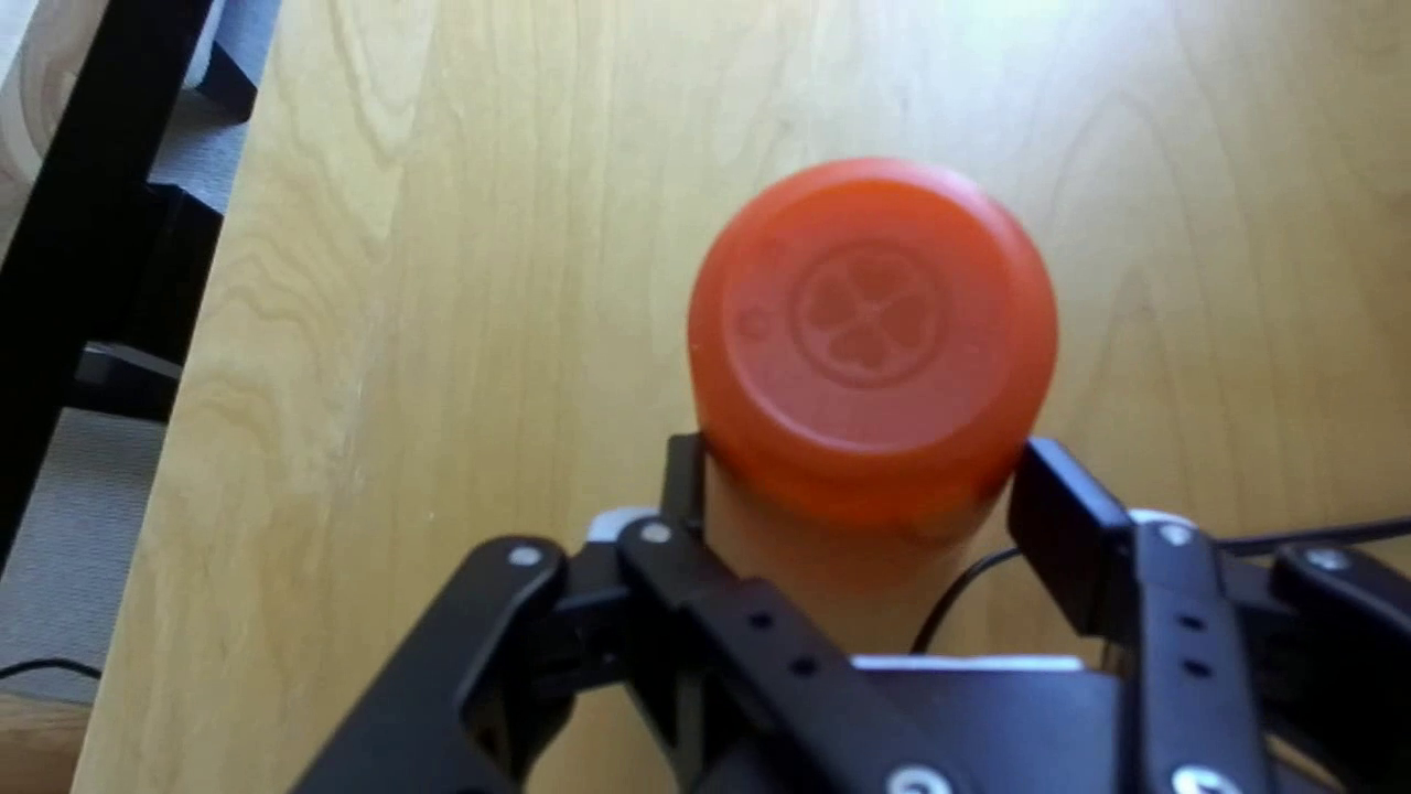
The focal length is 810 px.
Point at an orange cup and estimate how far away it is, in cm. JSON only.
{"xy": [870, 315], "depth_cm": 13.9}
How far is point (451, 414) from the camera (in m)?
0.253
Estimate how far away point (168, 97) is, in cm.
45.2
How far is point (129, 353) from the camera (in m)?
0.478
